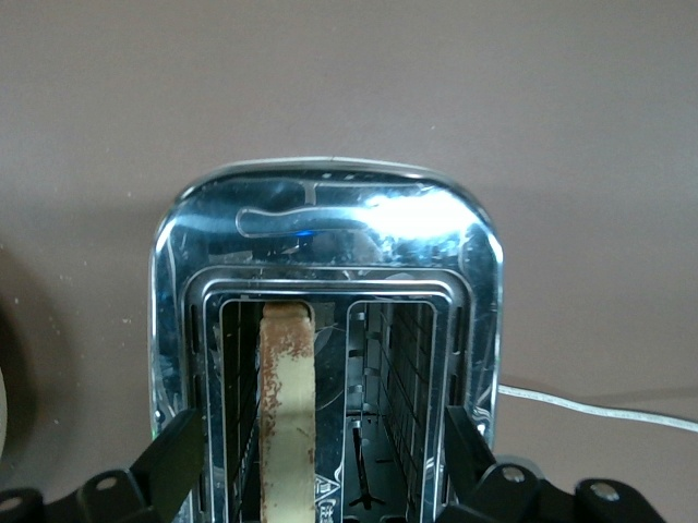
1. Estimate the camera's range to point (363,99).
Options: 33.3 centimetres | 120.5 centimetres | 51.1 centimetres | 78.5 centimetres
33.3 centimetres
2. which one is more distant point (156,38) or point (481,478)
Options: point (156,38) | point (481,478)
point (156,38)
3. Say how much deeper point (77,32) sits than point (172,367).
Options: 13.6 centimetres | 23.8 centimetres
13.6 centimetres
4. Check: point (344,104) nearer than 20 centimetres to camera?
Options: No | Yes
No
